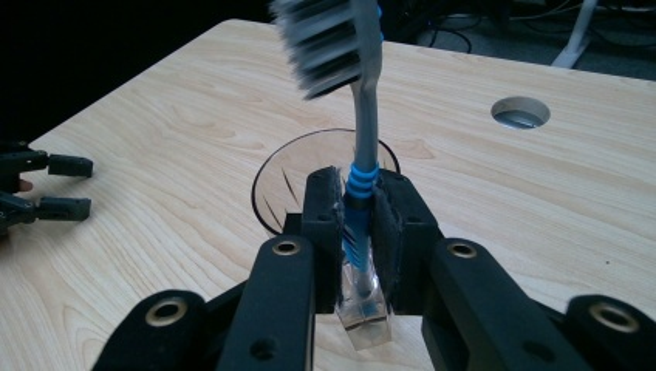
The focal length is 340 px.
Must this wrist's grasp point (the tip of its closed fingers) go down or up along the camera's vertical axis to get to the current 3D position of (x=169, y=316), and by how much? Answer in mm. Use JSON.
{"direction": "down", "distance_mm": 17}

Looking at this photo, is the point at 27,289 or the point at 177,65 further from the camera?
the point at 177,65

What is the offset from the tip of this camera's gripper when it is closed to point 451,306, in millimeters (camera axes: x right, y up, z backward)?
(15, -16, 49)

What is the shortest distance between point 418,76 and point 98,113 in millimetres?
458

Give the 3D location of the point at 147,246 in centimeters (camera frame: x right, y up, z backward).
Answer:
(-16.3, -5.6, -30.3)

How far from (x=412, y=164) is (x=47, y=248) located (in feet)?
1.188

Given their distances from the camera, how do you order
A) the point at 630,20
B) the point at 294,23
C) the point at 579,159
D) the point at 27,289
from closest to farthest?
the point at 294,23
the point at 579,159
the point at 27,289
the point at 630,20

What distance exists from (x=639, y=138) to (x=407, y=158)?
7.24 inches

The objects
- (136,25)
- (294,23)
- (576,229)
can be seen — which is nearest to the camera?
(294,23)

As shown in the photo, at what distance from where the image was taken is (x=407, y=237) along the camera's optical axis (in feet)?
0.249

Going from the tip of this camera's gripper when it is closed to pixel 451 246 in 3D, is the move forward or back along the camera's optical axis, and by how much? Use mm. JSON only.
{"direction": "back", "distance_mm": 40}

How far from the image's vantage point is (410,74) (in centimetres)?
39.2

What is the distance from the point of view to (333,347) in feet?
0.700

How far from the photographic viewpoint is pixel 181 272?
0.276 m

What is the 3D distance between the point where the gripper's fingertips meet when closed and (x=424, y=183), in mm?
188

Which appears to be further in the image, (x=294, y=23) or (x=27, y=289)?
(x=27, y=289)

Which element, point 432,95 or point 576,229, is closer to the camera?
point 576,229

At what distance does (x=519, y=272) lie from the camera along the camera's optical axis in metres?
0.221

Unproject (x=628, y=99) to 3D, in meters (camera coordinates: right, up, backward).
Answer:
(0.271, 0.077, -0.300)

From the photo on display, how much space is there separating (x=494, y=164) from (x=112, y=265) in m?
0.344

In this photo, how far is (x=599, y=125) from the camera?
0.941ft

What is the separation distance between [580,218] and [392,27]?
4.950 feet

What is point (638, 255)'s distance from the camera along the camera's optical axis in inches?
8.36

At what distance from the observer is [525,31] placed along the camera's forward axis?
1538 mm

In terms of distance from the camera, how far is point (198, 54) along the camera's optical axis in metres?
0.557

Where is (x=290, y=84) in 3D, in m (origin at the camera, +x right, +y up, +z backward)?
(-0.048, 0.131, -0.435)

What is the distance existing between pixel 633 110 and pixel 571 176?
0.101m
